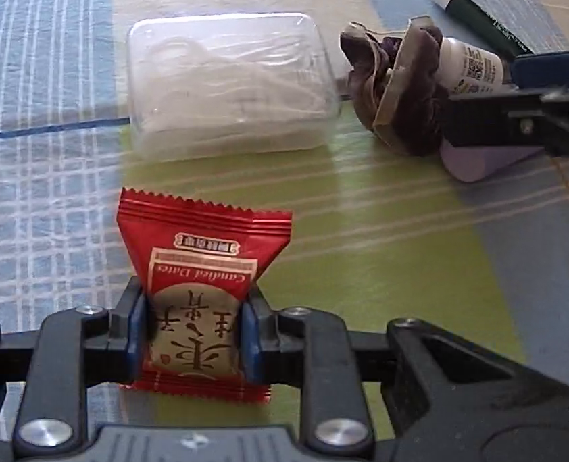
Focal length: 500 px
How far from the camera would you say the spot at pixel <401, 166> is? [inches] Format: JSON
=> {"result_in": 8.5}
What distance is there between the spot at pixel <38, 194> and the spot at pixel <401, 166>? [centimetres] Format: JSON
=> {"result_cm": 15.2}
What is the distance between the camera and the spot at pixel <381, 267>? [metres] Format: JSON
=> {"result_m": 0.194}
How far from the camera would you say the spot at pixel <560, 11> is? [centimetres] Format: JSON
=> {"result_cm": 29.5}
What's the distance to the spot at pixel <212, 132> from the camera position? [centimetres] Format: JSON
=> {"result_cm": 18.6}
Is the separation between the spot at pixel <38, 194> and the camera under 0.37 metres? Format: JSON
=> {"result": true}
